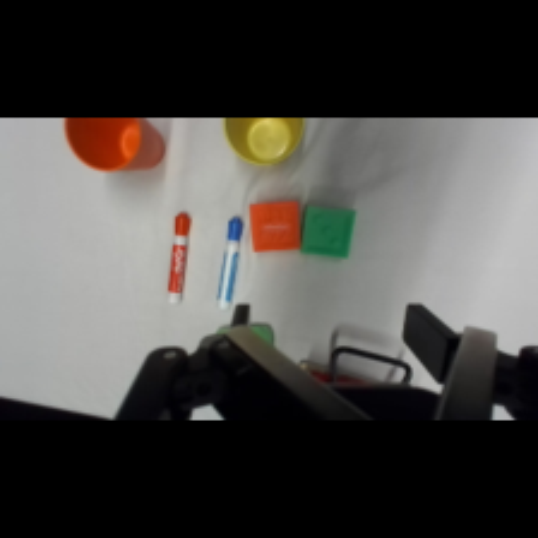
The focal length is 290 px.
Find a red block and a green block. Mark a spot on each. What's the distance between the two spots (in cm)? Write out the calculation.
Red block: pixel (275, 226), depth ~ 34.4 cm
Green block: pixel (325, 231), depth ~ 33.9 cm
Gap in the image plane ~ 5.9 cm
Depth gap = 34.4 - 33.9 = 0.5 cm
Straight-line distance = sqrt(gap in the image plane**2 + depth gap**2) = sqrt(5.9**2 + 0.5**2) = 5.9 cm
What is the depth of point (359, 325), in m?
0.393
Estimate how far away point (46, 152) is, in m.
0.374
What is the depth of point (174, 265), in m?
0.378
